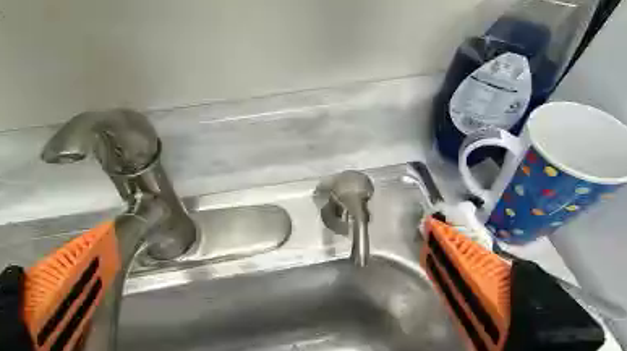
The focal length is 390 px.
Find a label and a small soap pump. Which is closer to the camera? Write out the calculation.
Label: at (490, 99), depth ≈ 37.0 cm
Small soap pump: at (516, 52), depth ≈ 33.0 cm
Depths: 33.0 < 37.0
Closer to the camera: small soap pump
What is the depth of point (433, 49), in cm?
41.8
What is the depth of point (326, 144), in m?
0.47
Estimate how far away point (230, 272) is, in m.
0.40
